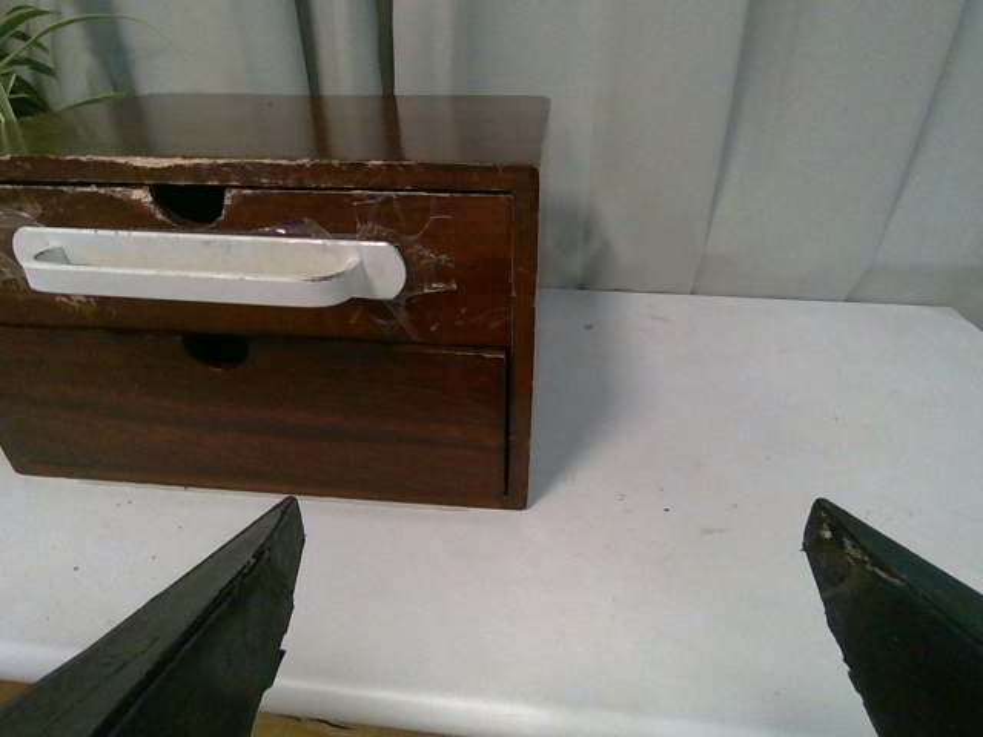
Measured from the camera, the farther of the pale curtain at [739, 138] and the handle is the pale curtain.
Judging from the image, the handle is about 193 mm long.
